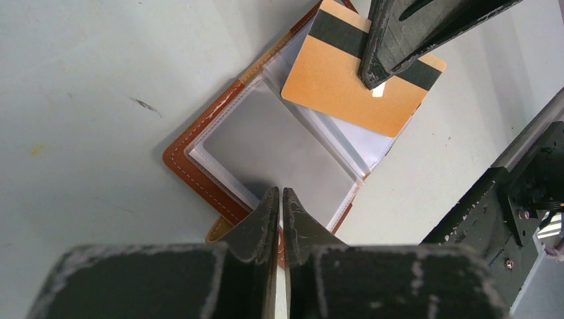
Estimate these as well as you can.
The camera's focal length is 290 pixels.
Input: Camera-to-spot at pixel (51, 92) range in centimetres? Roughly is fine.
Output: 11 cm
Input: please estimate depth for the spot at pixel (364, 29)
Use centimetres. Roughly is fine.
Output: 14 cm
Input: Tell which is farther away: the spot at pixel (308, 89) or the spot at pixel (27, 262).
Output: the spot at pixel (308, 89)
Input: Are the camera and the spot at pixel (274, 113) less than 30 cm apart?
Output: yes
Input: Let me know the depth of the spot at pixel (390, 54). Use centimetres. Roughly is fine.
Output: 15 cm
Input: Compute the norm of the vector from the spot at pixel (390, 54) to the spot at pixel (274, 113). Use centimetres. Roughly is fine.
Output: 7 cm
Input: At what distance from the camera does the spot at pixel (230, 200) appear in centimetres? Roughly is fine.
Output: 14 cm
